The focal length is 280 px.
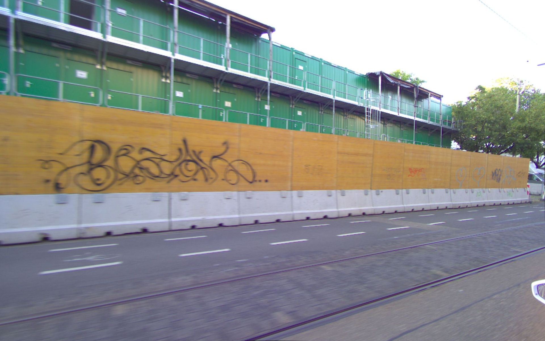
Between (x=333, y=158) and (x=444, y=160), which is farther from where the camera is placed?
(x=444, y=160)

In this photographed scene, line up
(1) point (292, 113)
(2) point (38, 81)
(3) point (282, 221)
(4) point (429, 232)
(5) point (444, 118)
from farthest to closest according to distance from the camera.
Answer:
(5) point (444, 118) → (1) point (292, 113) → (2) point (38, 81) → (3) point (282, 221) → (4) point (429, 232)

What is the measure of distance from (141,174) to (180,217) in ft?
4.88

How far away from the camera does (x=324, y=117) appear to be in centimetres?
1862

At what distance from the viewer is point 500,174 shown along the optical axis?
59.2 ft

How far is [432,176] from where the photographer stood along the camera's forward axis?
14094 millimetres

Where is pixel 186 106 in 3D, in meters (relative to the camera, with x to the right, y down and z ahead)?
(-4.12, -2.98, 13.14)

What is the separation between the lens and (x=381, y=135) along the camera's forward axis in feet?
74.1

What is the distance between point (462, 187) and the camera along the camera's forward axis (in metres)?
15.7

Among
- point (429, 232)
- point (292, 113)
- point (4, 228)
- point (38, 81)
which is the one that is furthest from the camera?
point (292, 113)

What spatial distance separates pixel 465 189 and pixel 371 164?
788cm

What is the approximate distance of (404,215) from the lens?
10931 millimetres

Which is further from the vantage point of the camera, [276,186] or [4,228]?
[276,186]

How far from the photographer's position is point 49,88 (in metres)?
10.1

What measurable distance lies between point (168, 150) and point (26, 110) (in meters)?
2.99

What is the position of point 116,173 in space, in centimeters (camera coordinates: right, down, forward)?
(-392, 1, 695)

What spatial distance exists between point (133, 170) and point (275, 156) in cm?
427

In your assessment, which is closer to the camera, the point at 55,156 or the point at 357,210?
the point at 55,156

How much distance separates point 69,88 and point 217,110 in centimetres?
599

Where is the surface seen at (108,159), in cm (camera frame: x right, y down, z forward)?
(-408, -31, 685)

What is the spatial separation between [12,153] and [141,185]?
8.47ft

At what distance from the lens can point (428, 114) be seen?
2730 centimetres

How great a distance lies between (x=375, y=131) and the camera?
18.9 metres
